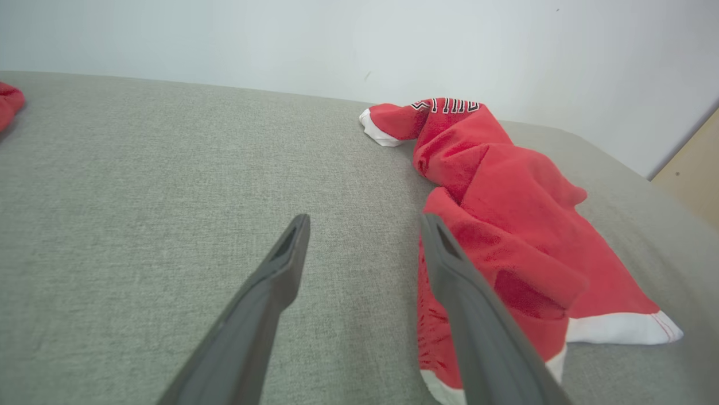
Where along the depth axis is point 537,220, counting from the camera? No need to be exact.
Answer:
about 6 inches
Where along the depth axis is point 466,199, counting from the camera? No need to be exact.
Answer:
about 7 inches
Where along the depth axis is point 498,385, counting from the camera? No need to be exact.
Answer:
about 2 inches
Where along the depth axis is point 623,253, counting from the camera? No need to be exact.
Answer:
about 10 inches
